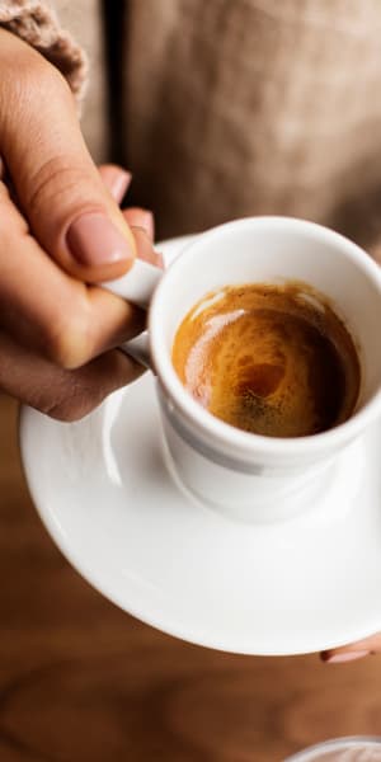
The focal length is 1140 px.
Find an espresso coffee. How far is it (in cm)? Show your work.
Location: (269, 360)
Opposite edges: (178, 330), (358, 389)
Apparent size = √((358 − 178)² + (389 − 330)²) = 189 px
True size ≈ 5.2 cm
Distance from the camera = focal length × true size ÷ apparent size = 1140 × 5.2 ÷ 189 = 31.4 cm
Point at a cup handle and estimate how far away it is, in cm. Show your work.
Location: (140, 297)
Opposite edges: (136, 259), (137, 361)
Apparent size = √((137 − 136)² + (361 − 259)²) = 102 px
True size ≈ 2.3 cm
Distance from the camera = focal length × true size ÷ apparent size = 1140 × 2.3 ÷ 102 = 25.7 cm
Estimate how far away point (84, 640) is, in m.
0.34
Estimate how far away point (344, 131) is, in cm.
40.4
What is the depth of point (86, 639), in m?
0.34
